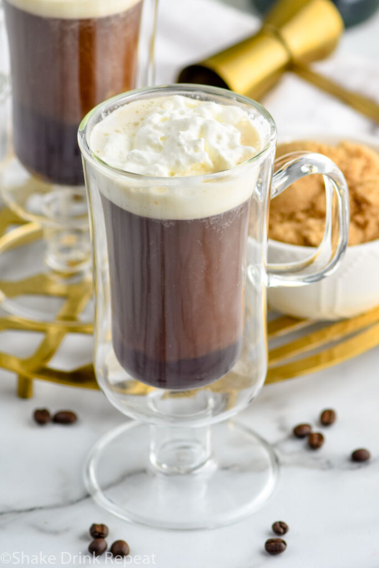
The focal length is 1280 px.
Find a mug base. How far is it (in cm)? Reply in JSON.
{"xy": [185, 491], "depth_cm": 49.6}
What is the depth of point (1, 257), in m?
0.61
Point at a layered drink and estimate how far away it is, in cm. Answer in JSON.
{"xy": [175, 236], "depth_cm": 43.0}
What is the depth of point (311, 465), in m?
0.51
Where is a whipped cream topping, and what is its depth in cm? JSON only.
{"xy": [179, 156], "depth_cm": 42.4}
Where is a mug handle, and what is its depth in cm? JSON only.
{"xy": [327, 244], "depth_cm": 48.2}
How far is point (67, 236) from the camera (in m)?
0.62
